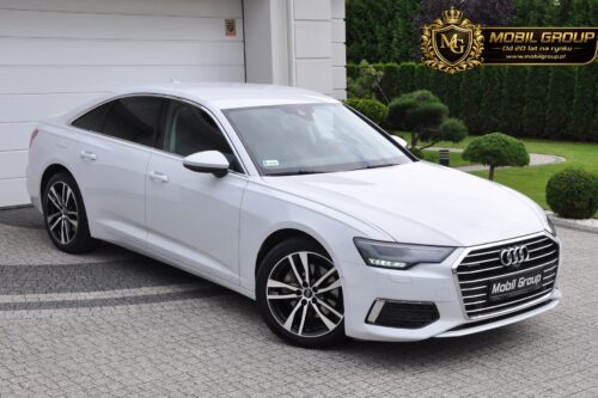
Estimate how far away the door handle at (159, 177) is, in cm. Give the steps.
Edge pixels: (148, 174), (168, 179)
Real size ≈ 14.8 cm
Size in pixels = √((168 - 148)² + (179 - 174)²) = 21 px
Focal length ≈ 850 px
Distance = focal length × real size / size in pixels = 850 × 14.8 / 21 = 599.0 cm
